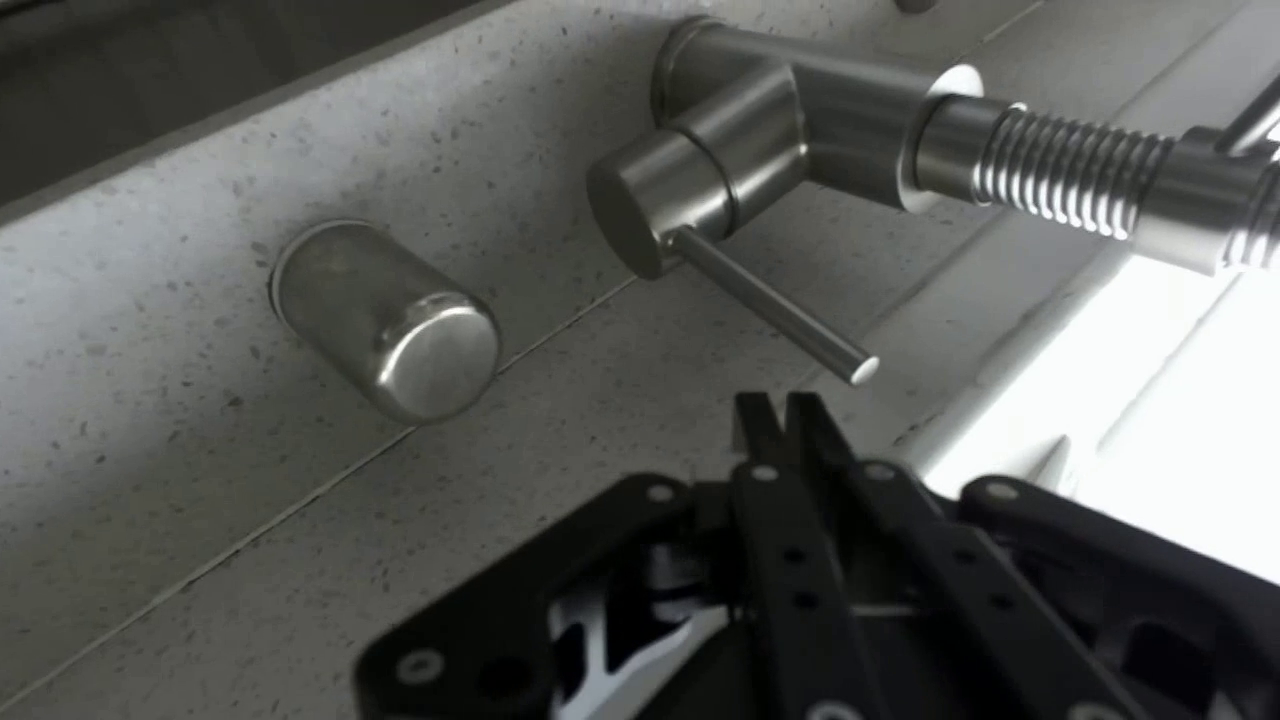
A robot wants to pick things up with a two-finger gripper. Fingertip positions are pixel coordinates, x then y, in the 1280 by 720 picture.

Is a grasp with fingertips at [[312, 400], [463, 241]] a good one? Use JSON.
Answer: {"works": true}

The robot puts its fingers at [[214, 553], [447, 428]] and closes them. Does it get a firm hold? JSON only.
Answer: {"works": false, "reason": "misses"}

